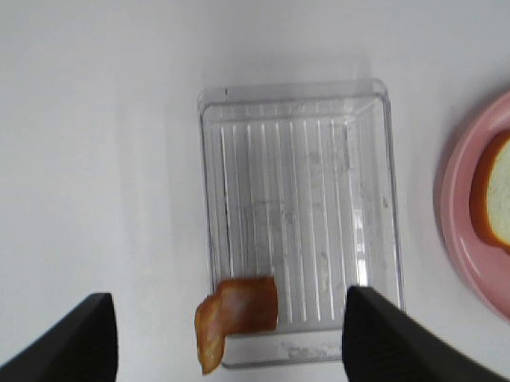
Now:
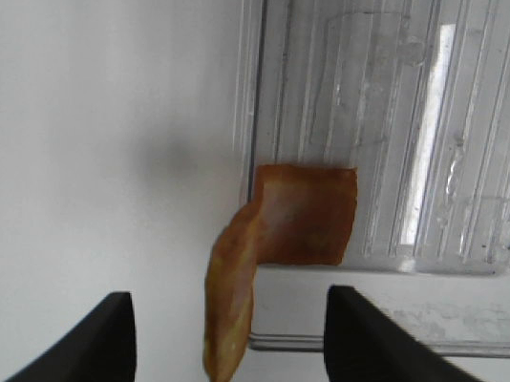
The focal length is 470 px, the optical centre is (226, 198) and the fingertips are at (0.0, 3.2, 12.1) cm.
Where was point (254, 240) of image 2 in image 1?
[218, 310]
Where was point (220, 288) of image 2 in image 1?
[200, 327]
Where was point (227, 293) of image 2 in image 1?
[205, 329]
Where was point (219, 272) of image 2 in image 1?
[199, 319]
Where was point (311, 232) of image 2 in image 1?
[257, 313]
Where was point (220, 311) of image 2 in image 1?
[202, 338]
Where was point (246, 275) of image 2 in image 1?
[216, 326]
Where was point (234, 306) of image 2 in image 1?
[209, 336]
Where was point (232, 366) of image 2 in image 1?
[213, 365]
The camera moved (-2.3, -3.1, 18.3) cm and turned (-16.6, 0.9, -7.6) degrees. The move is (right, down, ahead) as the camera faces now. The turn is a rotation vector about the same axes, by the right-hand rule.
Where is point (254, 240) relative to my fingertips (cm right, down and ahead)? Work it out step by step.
In image 1: (218, 310)
Lens distortion: small
Corrected for the turn = (218, 310) rotated by (16.6, -0.9, 7.6) degrees = (205, 170)
Parallax in y = 170 − 240 = -70 px
Pixels from centre = 170 − 198 = -28 px
Depth = (focal length × move down − pixels from centre × move ahead) ÷ parallax = (470 × (-3.1) − (-28) × 18.3) ÷ (-70) = (-1457 − (-512.4)) ÷ (-70) = -944.6 ÷ (-70) = 13.5 cm
Right of the camera = (x − centre x) × depth ÷ focal length = (254 − 226) × 13.5 ÷ 470 = 0.8 cm
Down from the camera = (y − centre y) × depth ÷ focal length = (240 − 198) × 13.5 ÷ 470 = 1.2 cm
From the fingertips = (right, down, depth) − fingertips = (0.8, 1.2, 13.5) − (0.0, 3.2, 12.1) = (0.8, -2.0, 1.4) cm
Between the fingers? no
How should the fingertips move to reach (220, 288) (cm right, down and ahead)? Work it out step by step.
In image 1: (200, 327)
Lens distortion: small
Corrected for the turn = (200, 327) rotated by (16.6, -0.9, 7.6) degrees = (186, 183)
Parallax in y = 183 − 288 = -105 px
Pixels from centre = 183 − 198 = -15 px
Depth = (focal length × move down − pixels from centre × move ahead) ÷ parallax = (470 × (-3.1) − (-15) × 18.3) ÷ (-105) = (-1457 − (-274.5)) ÷ (-105) = -1182.5 ÷ (-105) = 11.3 cm
Right of the camera = (x − centre x) × depth ÷ focal length = (220 − 226) × 11.3 ÷ 470 = -0.1 cm
Down from the camera = (y − centre y) × depth ÷ focal length = (288 − 198) × 11.3 ÷ 470 = 2.2 cm
From the fingertips = (right, down, depth) − fingertips = (-0.1, 2.2, 11.3) − (0.0, 3.2, 12.1) = (-0.1, -1.0, -0.8) cm
Between the fingers? maybe
